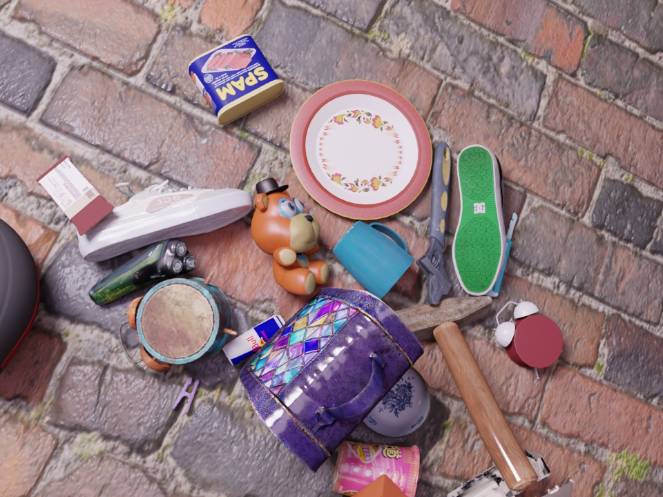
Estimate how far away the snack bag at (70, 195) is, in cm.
86.0
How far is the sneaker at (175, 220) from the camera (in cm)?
88.9
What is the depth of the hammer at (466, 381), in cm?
90.0
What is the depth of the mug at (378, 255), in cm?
96.1
